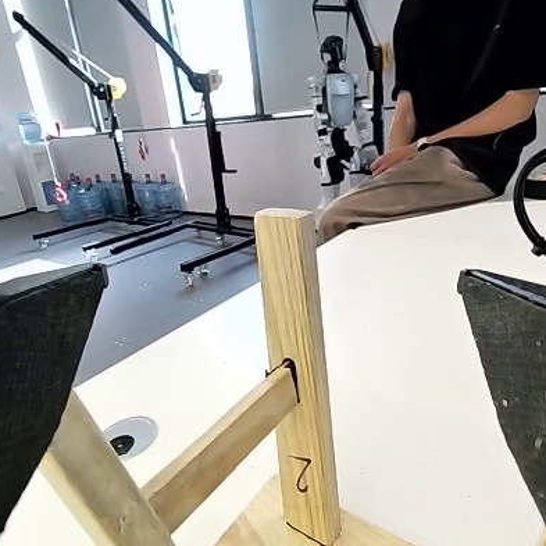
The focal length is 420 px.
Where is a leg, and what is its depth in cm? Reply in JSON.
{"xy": [429, 184], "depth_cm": 102.1}
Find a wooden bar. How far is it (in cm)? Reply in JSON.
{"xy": [310, 417], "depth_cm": 23.4}
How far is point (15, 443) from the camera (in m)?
0.07
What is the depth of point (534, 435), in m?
0.07
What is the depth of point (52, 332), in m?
0.08
